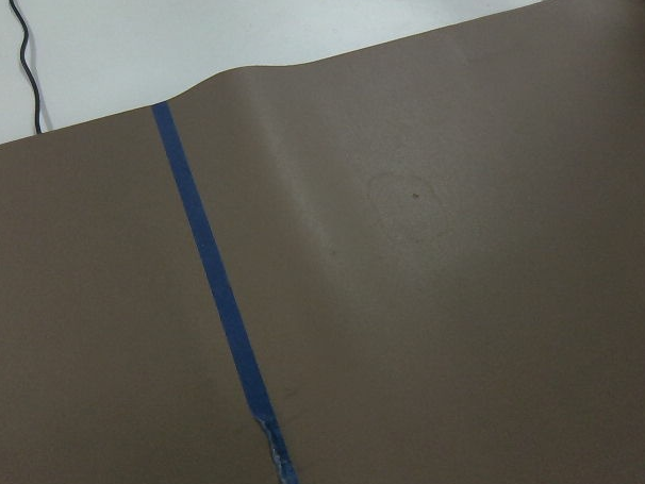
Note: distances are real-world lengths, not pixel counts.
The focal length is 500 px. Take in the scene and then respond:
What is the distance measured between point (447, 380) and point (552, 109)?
0.194m

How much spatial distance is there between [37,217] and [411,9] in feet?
1.343

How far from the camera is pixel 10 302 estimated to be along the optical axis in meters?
0.249

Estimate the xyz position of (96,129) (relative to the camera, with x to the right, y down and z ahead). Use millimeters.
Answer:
(-135, -67, 296)

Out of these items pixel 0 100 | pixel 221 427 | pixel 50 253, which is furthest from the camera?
pixel 0 100

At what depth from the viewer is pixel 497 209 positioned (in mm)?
286

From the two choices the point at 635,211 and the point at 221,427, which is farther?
the point at 635,211

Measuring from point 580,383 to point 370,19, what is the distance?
0.395 m

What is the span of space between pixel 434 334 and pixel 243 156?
0.148 meters

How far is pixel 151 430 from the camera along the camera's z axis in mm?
226

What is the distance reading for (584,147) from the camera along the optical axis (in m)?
0.309

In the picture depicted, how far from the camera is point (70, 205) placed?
0.274 meters

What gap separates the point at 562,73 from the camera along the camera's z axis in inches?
13.18

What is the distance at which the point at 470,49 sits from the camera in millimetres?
340

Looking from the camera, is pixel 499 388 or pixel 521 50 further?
pixel 521 50

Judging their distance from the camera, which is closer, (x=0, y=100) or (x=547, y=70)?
(x=547, y=70)

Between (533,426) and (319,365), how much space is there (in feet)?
0.346

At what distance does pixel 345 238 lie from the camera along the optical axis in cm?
27.3

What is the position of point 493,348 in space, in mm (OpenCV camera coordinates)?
(86, 54, 250)

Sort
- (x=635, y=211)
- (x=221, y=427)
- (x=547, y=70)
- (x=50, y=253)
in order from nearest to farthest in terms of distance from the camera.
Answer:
(x=221, y=427)
(x=50, y=253)
(x=635, y=211)
(x=547, y=70)

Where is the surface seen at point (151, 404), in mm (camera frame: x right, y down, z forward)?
(-80, 76, 231)

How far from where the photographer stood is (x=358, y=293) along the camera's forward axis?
259 millimetres

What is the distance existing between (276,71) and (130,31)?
235 millimetres
